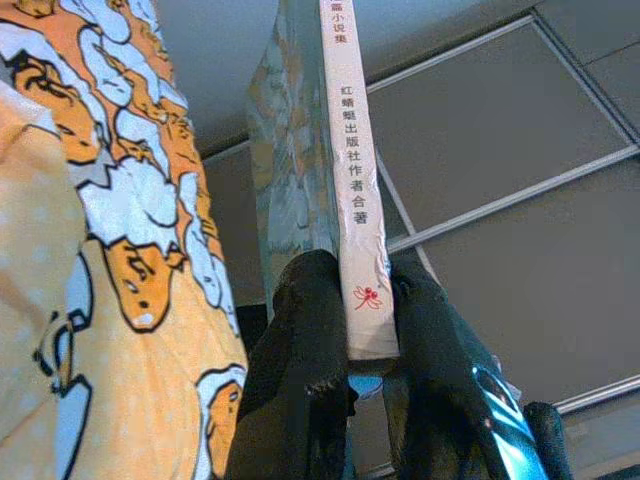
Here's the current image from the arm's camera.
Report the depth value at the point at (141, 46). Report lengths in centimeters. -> 79.7 centimeters
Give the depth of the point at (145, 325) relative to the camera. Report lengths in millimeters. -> 459 millimeters
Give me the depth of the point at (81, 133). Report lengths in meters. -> 0.483 meters
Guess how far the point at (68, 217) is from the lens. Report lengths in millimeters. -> 307 millimeters
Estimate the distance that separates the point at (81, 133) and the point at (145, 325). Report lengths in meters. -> 0.243 meters
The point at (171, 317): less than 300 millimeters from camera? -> no
